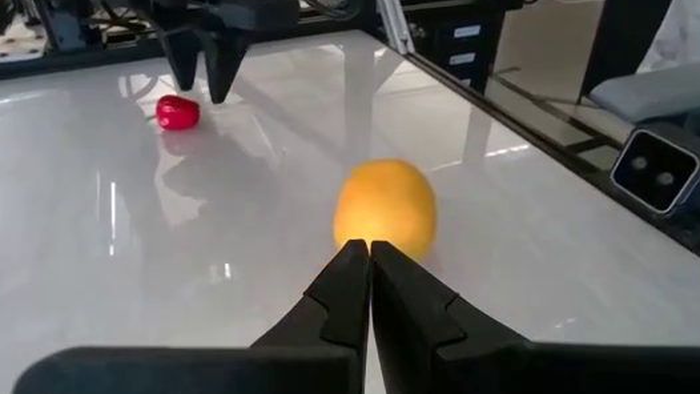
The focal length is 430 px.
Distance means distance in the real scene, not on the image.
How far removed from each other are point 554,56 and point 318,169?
249.9 centimetres

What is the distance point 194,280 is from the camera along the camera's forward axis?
0.236 metres

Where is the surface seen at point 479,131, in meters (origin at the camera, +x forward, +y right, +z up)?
(0.372, 0.111, 0.056)

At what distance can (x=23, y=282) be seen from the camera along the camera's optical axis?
0.759 ft

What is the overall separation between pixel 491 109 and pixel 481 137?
55 mm

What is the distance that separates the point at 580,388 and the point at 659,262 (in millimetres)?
271

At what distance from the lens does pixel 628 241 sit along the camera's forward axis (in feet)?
0.881

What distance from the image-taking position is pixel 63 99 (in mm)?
409

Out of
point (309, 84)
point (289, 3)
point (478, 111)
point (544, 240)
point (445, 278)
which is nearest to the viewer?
point (445, 278)

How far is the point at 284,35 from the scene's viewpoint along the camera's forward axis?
1.781ft

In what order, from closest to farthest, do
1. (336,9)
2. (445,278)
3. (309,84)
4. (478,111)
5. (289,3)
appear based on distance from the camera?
(445,278) → (289,3) → (478,111) → (309,84) → (336,9)

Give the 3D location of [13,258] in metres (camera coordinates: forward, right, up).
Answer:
(0.245, -0.199, -0.037)

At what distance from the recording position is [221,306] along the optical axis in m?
0.223

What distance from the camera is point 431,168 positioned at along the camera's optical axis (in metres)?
0.327

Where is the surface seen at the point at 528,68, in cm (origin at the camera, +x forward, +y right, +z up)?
(227.2, 93.6, 67.3)

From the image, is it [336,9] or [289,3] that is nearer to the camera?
[289,3]

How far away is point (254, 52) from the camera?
51.1cm

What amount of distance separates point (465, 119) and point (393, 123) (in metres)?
0.066

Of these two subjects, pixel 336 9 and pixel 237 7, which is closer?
pixel 237 7

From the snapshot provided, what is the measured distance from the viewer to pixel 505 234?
0.271 metres

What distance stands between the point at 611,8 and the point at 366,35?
165.8 centimetres

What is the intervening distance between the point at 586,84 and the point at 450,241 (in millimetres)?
2042
